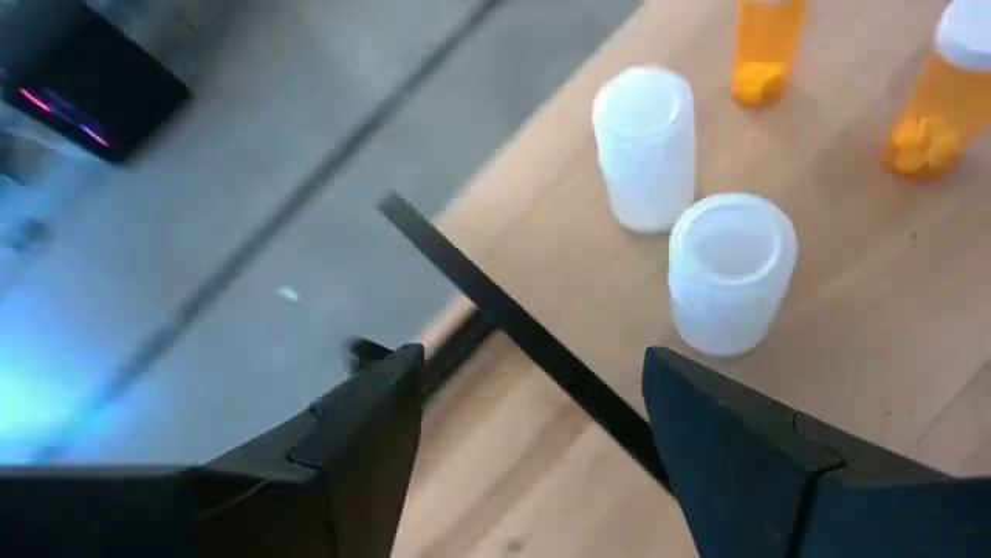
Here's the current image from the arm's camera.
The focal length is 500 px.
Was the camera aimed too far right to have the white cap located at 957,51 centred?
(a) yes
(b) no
b
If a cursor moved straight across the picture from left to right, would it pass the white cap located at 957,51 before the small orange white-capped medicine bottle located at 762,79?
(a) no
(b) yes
a
